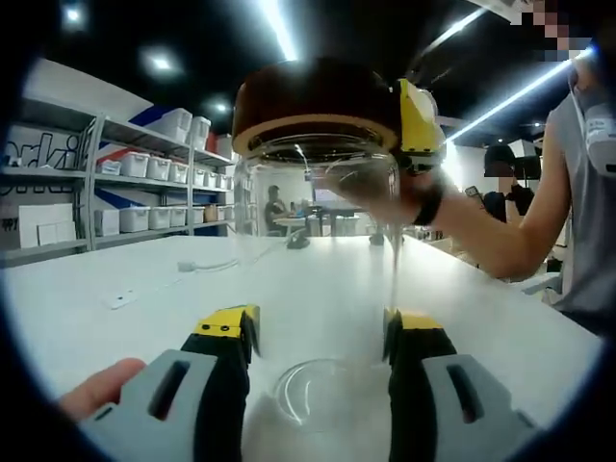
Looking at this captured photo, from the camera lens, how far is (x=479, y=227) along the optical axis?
18.0 cm

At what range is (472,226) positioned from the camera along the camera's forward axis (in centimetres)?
18.4

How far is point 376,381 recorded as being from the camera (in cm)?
11.5

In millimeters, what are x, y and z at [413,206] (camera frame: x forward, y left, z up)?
(206, -109, 22)

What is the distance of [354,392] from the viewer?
0.107m

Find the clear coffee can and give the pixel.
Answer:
(318, 279)

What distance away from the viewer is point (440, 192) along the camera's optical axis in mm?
194

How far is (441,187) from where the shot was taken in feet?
0.633

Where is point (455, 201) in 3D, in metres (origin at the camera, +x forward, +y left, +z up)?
(0.190, -0.160, 0.028)

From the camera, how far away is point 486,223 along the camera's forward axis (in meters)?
0.177

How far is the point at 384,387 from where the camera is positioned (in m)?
0.108

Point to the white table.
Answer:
(144, 289)
